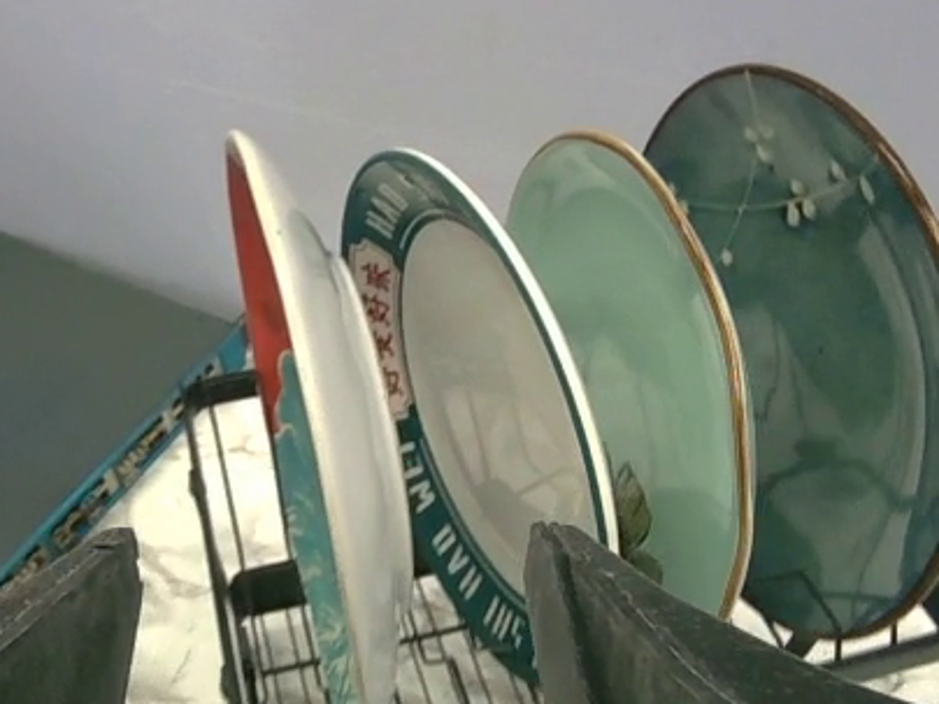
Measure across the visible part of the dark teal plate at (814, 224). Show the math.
True size ≈ 18.3 cm
Opposite edges: (770, 68), (892, 619)
Size in the image = √((892 − 770)² + (619 − 68)²) = 564 px
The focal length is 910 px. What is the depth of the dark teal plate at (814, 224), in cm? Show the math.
Depth = focal length × true size ÷ size in the image = 910 × 18.3 ÷ 564 = 29.5 cm
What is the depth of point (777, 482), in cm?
33.3
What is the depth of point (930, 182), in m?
0.44
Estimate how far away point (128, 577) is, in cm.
14.3
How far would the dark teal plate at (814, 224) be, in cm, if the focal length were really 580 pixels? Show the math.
Depth = focal length × true size ÷ size in the image = 580 × 18.3 ÷ 564 = 18.8 cm
